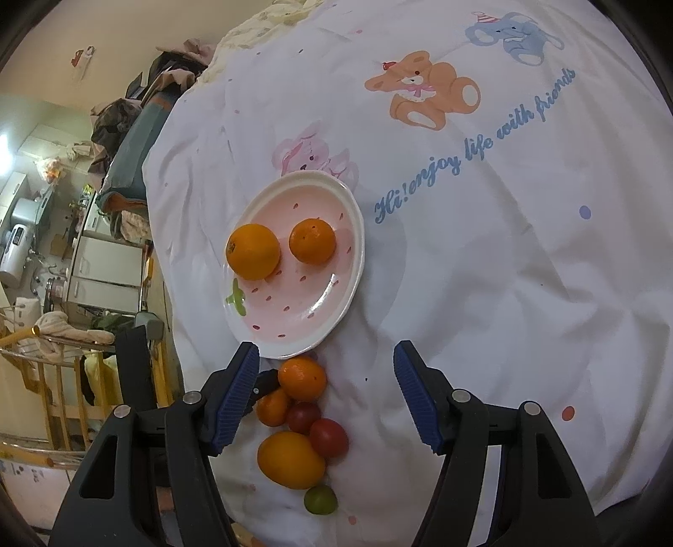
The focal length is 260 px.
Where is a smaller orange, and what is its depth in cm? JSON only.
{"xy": [311, 238], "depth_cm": 22.8}
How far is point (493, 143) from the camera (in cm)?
16.0
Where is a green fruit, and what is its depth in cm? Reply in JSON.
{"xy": [319, 500], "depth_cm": 17.0}
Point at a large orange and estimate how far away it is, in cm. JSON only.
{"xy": [253, 248], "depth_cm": 25.5}
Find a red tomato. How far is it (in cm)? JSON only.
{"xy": [328, 437], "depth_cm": 18.9}
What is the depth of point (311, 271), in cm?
26.0
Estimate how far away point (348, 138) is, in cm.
24.9
